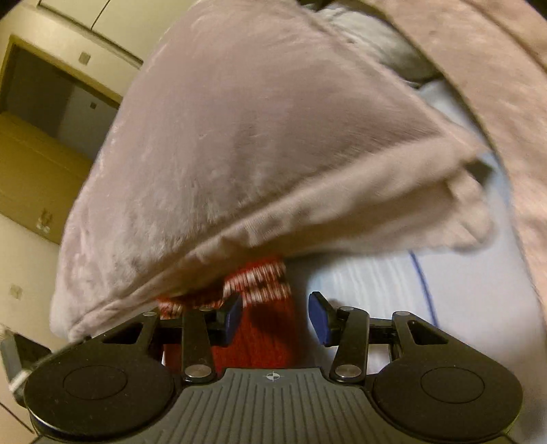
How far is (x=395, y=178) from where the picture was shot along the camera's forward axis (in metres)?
0.103

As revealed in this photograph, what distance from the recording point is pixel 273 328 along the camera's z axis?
0.518 ft

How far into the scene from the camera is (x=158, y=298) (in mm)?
236

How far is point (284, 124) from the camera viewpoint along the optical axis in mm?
113

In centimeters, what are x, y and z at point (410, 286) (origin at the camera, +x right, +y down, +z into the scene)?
(8.1, 2.8, 13.0)

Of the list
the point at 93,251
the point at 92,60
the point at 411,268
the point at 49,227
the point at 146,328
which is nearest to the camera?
the point at 146,328

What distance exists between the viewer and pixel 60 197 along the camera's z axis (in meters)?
1.457

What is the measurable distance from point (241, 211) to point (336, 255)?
7.2 centimetres

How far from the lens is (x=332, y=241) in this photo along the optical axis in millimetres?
145

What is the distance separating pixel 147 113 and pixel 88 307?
12.31 inches

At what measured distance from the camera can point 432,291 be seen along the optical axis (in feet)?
0.392

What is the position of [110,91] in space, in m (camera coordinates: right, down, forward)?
(-1.060, -0.983, 1.267)

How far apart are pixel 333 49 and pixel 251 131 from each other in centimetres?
7.2

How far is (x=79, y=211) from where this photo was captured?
281mm

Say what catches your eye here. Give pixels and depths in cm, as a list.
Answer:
- striped cuffs (259, 278): 16.6 cm

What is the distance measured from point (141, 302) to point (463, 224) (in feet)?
0.977

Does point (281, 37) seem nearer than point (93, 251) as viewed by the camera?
Yes

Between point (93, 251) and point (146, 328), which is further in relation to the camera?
point (93, 251)
